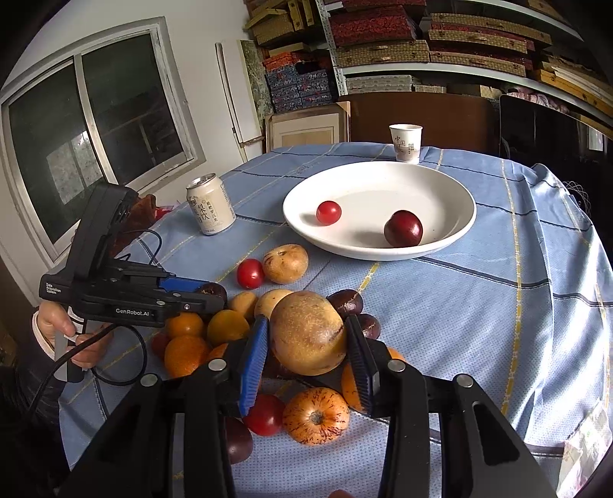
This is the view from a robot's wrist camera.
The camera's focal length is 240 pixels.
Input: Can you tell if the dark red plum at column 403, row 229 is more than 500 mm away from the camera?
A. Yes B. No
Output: B. No
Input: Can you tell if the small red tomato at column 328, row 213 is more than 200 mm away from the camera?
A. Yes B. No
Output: A. Yes
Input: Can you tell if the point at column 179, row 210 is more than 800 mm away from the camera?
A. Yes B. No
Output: B. No
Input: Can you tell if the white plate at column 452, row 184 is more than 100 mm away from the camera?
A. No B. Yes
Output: B. Yes
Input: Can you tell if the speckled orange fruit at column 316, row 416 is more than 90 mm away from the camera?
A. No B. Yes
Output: B. Yes
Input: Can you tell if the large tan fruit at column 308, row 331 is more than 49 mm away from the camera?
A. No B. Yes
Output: B. Yes
